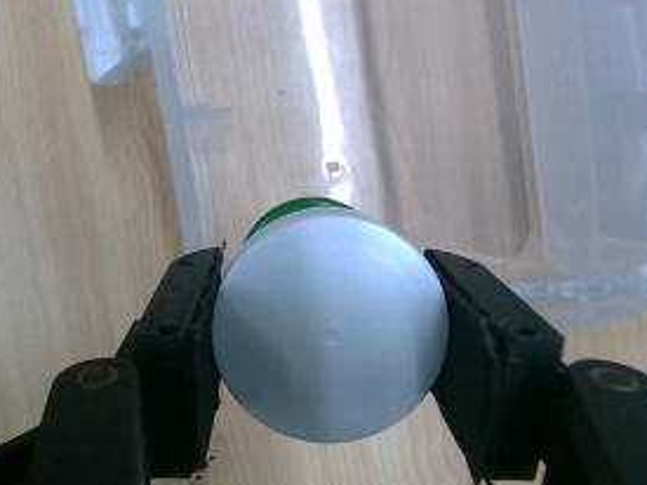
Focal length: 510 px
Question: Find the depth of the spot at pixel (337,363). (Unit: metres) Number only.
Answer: 0.084

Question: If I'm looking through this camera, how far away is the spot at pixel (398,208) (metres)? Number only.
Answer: 0.290

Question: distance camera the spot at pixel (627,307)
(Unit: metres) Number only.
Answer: 0.315

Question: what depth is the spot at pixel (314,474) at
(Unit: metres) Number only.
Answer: 0.291

